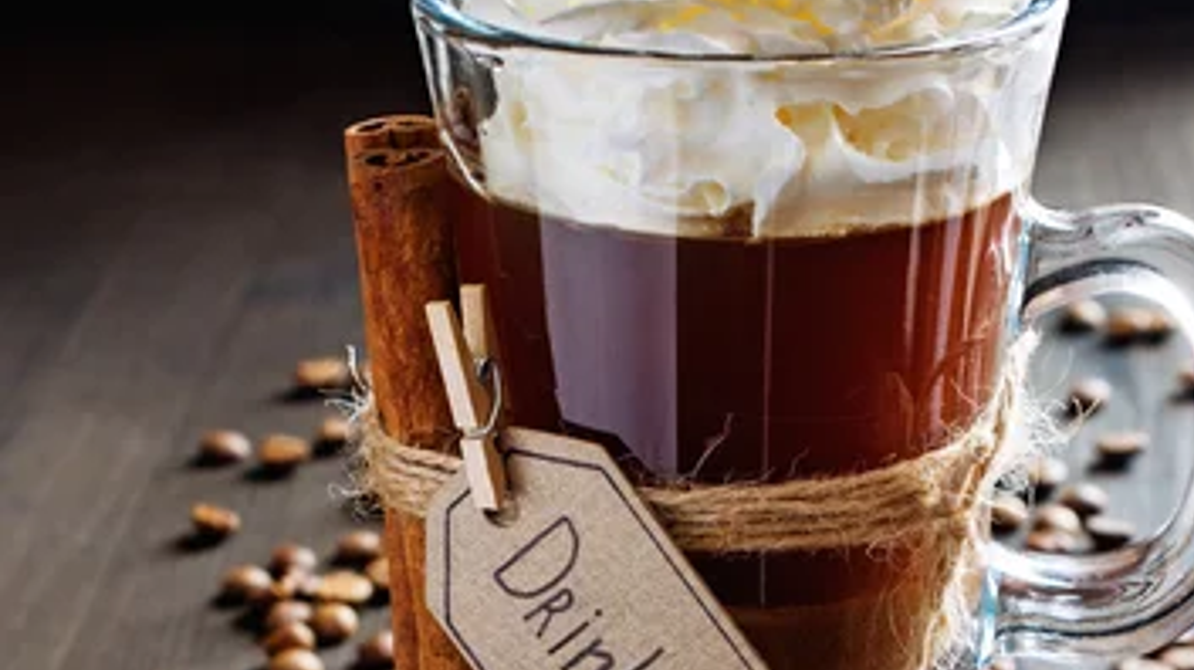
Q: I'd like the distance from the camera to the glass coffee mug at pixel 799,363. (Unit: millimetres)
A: 476 millimetres
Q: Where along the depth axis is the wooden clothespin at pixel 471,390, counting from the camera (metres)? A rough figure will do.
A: 0.49 metres
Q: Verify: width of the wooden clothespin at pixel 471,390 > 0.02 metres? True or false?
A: false
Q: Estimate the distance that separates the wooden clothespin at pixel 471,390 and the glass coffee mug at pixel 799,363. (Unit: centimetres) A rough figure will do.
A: 4 centimetres
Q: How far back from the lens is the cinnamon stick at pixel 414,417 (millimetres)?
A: 507 millimetres
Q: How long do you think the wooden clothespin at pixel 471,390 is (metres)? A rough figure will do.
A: 0.03 metres
